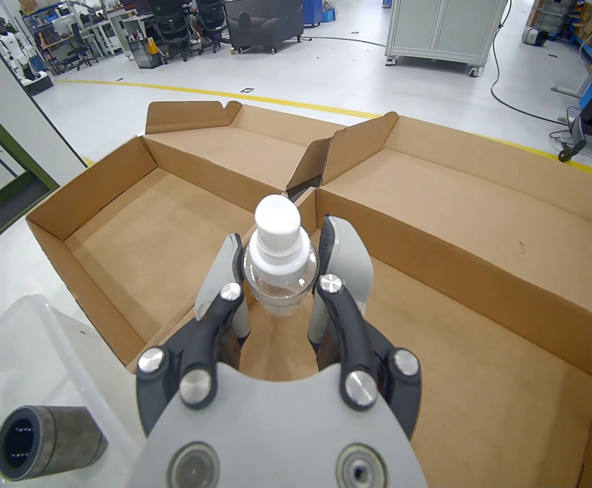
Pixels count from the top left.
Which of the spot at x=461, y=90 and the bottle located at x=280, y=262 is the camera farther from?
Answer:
It would be the spot at x=461, y=90.
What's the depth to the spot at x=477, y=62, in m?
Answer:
1.615 m, roughly.
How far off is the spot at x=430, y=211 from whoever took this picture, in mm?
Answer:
I'd say 212 mm.
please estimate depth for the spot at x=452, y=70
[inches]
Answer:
Roughly 72.5 in.
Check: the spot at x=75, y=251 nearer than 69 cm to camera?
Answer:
yes
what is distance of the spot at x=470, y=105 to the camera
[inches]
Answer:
The camera is 57.7 in from the spot at x=470, y=105.
